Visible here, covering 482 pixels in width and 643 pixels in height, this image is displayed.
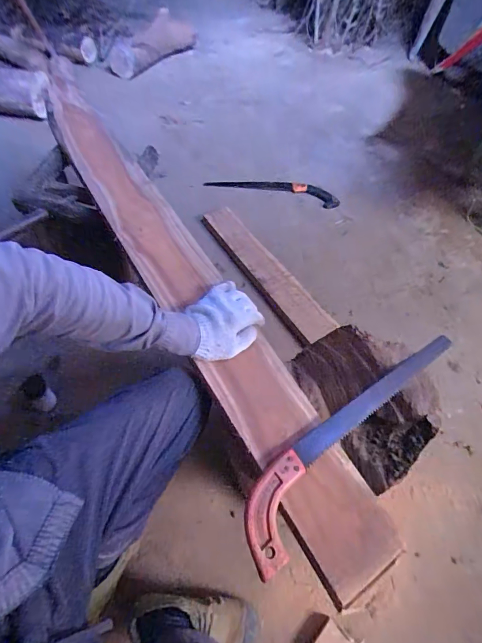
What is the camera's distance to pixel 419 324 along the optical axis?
1.190 metres

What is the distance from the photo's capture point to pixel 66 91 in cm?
109.6

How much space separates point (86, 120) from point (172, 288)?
618mm

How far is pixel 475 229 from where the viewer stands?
1408 mm

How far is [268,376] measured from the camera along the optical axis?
60.2 cm

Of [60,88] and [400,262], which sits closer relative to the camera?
[60,88]

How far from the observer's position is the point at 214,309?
61.5cm

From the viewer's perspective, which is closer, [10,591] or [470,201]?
[10,591]

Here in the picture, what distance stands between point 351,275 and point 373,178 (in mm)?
439

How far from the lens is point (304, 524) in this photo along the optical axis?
48.5 cm

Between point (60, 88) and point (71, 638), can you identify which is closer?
point (71, 638)

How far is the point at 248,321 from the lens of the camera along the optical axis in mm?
633

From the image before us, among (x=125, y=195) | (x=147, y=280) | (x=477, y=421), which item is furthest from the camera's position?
(x=477, y=421)

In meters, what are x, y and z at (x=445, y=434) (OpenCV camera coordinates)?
(0.540, 0.297, 0.980)

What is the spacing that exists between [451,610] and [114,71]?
261.4 cm

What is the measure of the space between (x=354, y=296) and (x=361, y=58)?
70.32 inches

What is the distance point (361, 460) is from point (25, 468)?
1.686ft

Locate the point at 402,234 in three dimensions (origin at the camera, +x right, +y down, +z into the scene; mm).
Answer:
(603, -323, 1385)

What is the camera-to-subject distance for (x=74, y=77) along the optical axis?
2019mm

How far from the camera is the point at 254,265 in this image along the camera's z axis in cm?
119.0

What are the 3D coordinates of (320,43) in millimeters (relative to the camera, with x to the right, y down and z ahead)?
(465, -1628, 2178)

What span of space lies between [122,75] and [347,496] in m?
2.292

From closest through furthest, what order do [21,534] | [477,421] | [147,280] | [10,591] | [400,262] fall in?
[10,591]
[21,534]
[147,280]
[477,421]
[400,262]
